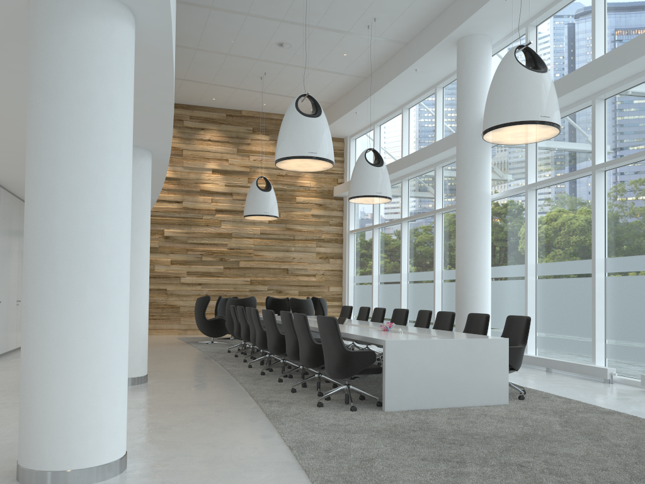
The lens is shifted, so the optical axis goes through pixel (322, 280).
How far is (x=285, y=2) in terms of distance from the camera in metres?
10.5

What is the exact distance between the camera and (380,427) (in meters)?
5.00

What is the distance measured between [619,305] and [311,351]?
15.5 ft

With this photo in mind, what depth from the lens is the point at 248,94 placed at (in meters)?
15.4

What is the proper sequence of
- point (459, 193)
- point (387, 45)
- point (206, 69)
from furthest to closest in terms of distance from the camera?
point (206, 69), point (387, 45), point (459, 193)

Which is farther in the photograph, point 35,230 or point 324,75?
point 324,75

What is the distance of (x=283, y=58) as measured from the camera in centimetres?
1305

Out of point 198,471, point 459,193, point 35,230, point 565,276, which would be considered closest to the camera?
point 35,230

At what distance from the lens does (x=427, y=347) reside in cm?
586

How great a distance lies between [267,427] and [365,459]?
49.7 inches

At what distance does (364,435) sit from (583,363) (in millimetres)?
5204

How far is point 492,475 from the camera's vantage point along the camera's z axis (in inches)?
146

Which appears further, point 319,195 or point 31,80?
point 319,195

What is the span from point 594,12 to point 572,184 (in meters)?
2.59

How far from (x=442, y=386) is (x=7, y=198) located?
8.81 metres

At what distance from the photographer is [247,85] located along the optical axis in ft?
48.3

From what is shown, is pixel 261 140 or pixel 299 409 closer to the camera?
pixel 299 409

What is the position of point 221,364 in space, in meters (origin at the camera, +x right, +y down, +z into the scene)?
(-1.69, 1.40, 9.32)

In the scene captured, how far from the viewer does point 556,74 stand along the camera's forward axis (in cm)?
951

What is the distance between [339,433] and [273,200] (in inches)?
379

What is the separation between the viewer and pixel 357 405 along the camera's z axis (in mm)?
5982

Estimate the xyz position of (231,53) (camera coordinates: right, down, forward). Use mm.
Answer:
(-2088, -5200, 12812)

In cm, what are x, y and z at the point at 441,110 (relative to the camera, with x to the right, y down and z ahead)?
(277, -396, 1302)
